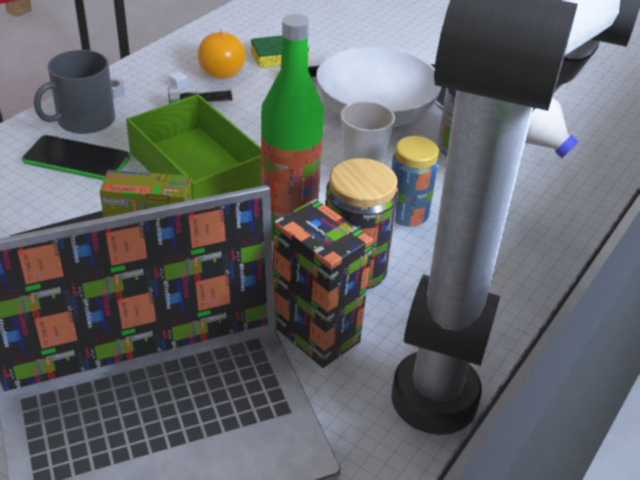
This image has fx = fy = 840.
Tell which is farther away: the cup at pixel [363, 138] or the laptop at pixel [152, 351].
cup
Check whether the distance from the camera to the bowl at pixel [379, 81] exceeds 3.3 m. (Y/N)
N
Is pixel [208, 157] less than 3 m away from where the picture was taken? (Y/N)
Y
